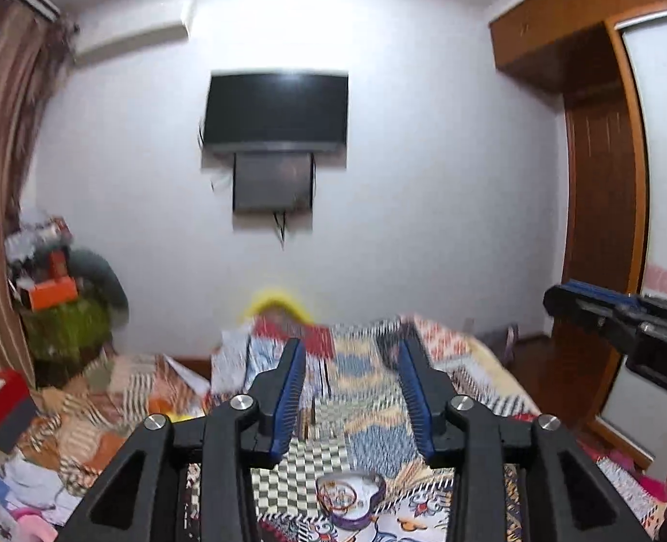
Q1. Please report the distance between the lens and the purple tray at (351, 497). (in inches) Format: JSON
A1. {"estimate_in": 13.0}

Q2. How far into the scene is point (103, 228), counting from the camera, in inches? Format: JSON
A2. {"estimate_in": 51.6}

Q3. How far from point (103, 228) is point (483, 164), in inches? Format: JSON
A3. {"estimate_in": 90.6}

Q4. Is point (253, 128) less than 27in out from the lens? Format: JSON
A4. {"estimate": false}

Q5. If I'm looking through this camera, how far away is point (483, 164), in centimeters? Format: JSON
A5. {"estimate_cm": 160.7}

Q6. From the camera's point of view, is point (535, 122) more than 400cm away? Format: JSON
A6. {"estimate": false}

